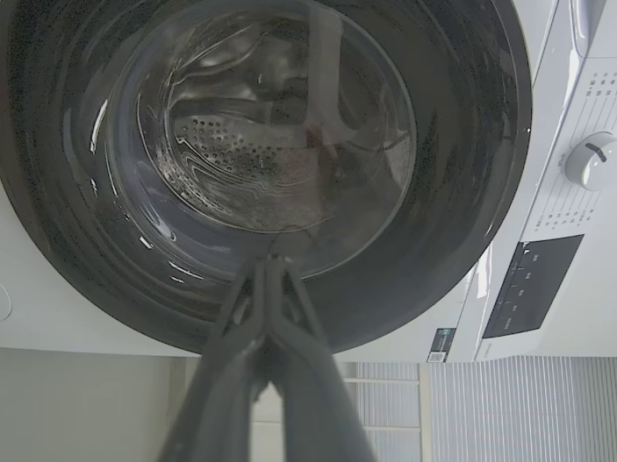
In terms of distance from the camera, by what margin does pixel [137, 167] exceed the door at pixel [51, 158] in millimeters?
=> 71
Distance of pixel [493, 74] from the lens in millimeters?
=> 379
please estimate depth for pixel [459, 41]
Give it in millimeters.
=> 366
